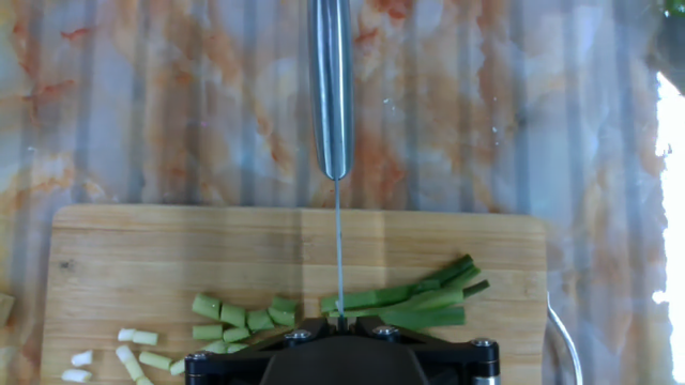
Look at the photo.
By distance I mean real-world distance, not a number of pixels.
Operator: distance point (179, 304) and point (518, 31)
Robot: 31.7 centimetres
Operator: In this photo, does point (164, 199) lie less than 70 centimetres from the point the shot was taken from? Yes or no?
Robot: yes
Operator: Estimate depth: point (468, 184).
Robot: 35.5 centimetres
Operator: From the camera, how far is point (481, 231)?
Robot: 33.5 centimetres
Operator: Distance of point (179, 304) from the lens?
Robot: 32.7 centimetres
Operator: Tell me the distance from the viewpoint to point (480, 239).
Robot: 33.4 centimetres
